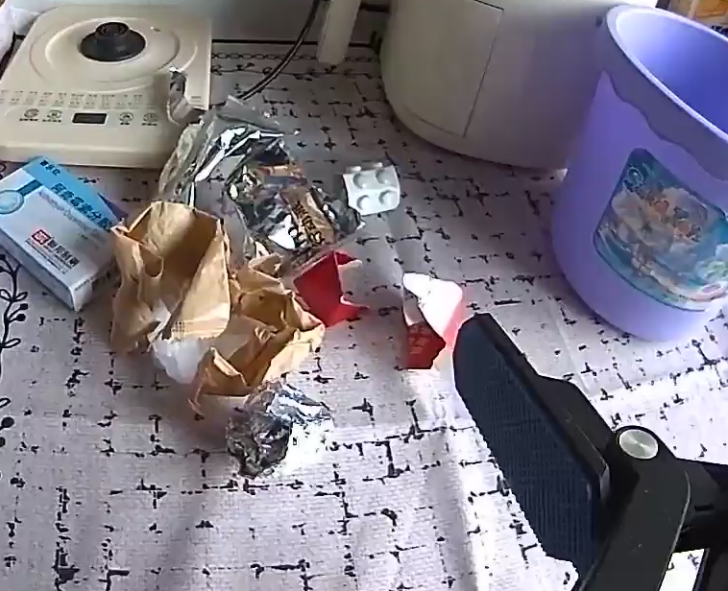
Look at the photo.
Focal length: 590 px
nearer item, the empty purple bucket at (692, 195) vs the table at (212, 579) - the table
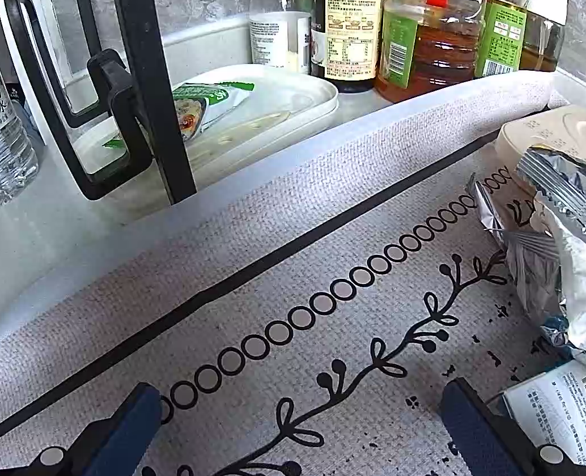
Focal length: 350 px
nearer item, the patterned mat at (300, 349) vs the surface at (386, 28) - the patterned mat at (300, 349)
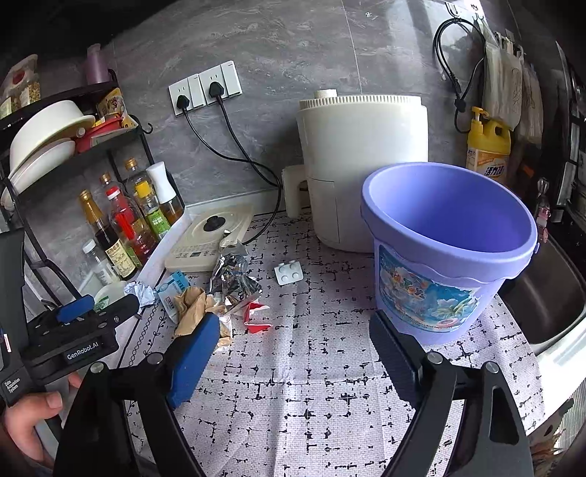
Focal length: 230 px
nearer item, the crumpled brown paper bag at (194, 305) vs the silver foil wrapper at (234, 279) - the crumpled brown paper bag
